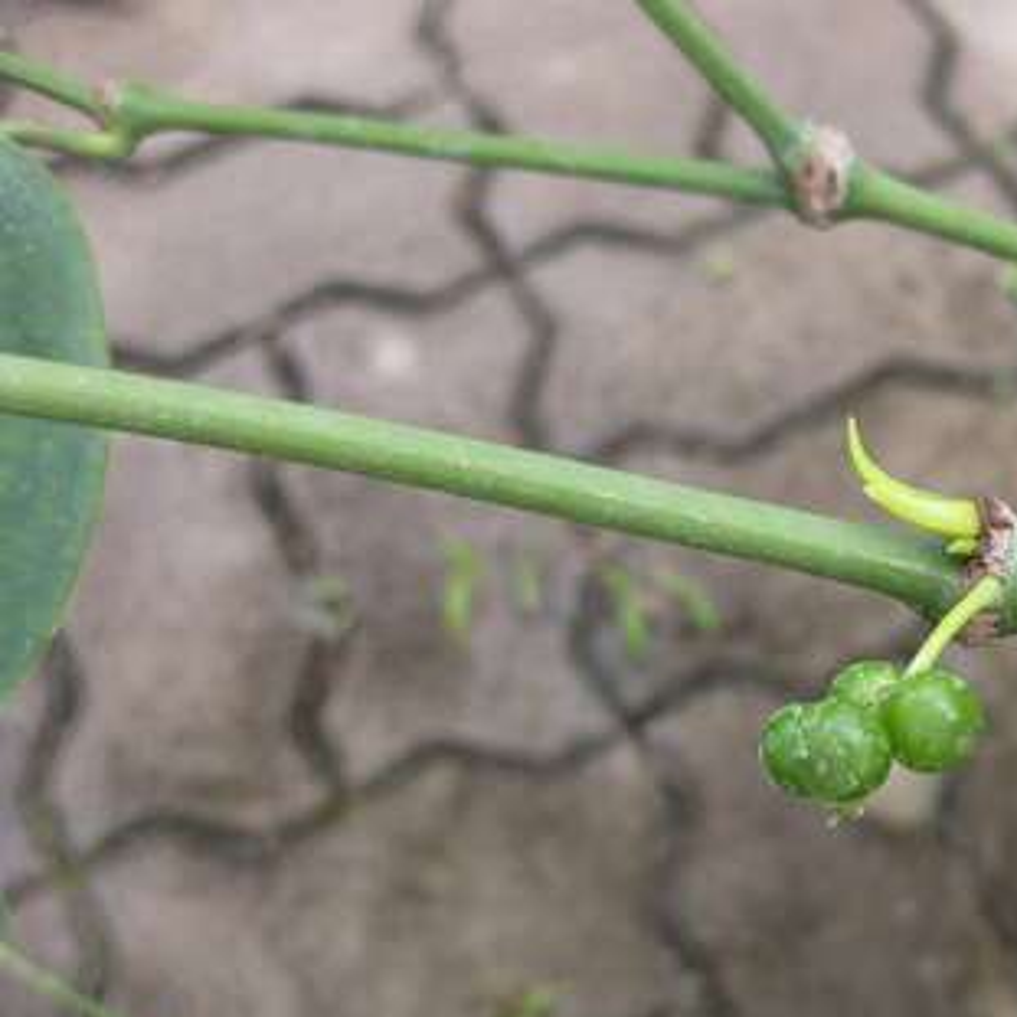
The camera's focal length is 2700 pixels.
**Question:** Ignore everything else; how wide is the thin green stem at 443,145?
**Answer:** 0.1 inches.

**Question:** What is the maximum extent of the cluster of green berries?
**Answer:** 0.6 inches.

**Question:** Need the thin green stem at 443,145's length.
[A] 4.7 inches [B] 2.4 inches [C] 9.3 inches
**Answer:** [B]

